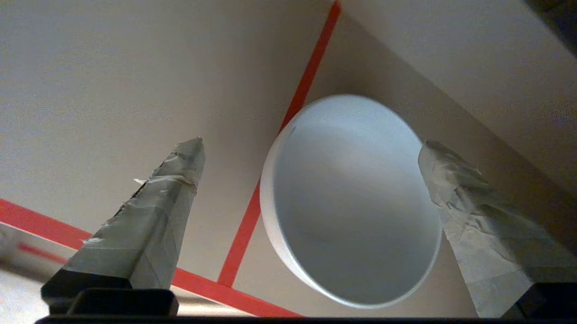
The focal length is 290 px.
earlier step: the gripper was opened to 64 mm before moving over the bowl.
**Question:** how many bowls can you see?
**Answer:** there's just one bowl.

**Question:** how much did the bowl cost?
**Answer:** i can't tell what the bowl cost from a photo.

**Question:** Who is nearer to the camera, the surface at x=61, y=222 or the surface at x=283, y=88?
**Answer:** the surface at x=61, y=222

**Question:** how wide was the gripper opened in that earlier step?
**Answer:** 64 mm

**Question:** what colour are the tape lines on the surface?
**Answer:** the tape lines are red.

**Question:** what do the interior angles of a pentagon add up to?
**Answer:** they add up to 540 degrees.

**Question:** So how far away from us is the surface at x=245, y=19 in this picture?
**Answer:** 222 millimeters

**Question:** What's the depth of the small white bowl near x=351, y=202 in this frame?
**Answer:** 197 millimeters

